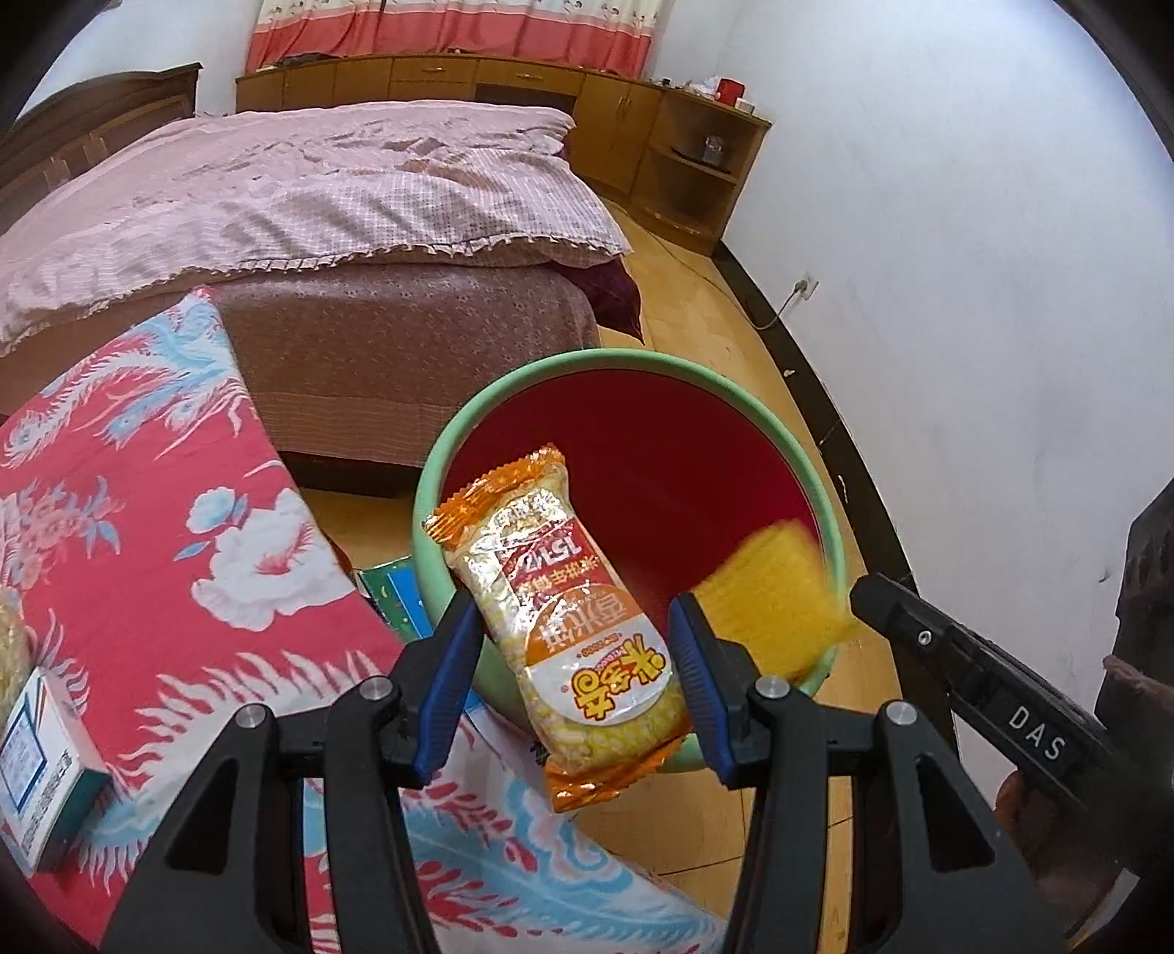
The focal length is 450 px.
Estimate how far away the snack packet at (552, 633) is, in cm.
11.0
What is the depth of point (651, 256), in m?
1.825
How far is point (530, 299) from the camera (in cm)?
52.1
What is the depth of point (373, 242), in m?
0.451
